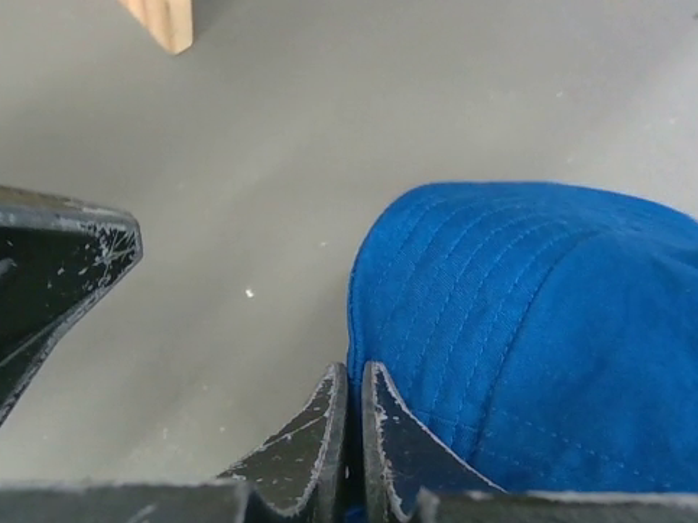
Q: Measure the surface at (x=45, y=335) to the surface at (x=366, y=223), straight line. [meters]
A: Looks like 0.227 m.
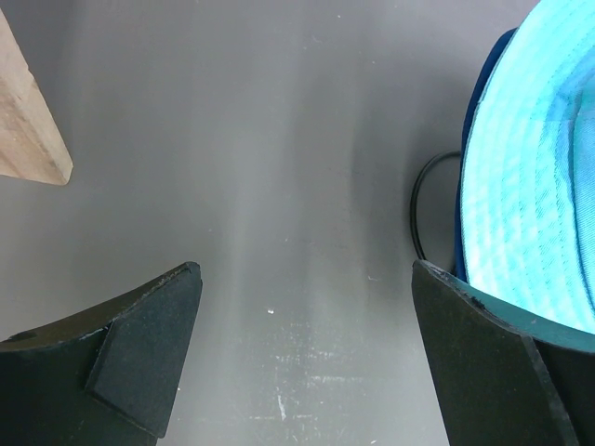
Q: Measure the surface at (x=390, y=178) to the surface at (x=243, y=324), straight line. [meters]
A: Looks like 0.163 m.
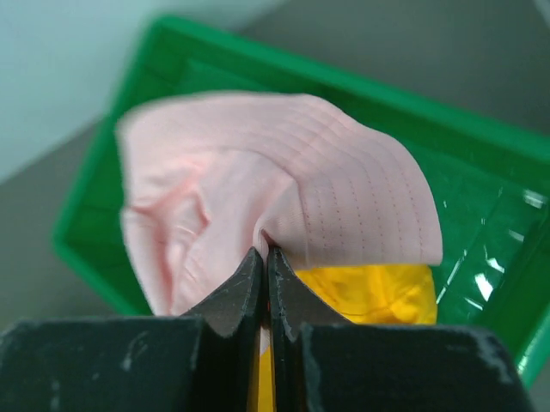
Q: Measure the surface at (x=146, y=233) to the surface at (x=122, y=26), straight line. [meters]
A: Looks like 0.219 m.
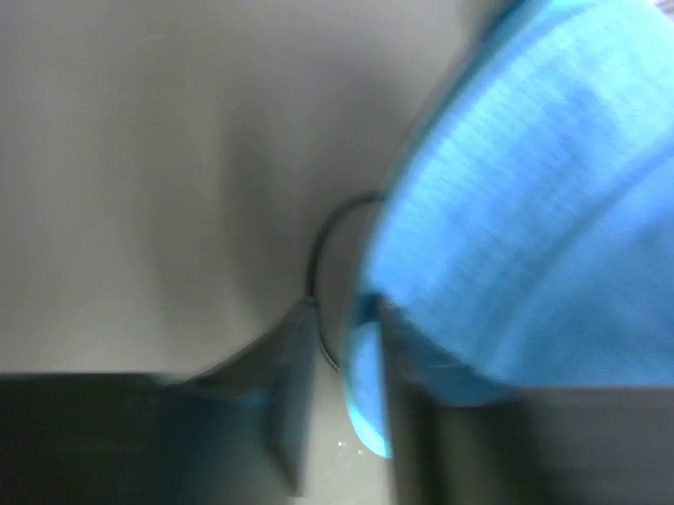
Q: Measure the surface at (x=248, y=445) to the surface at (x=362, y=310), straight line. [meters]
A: Looks like 0.091 m.
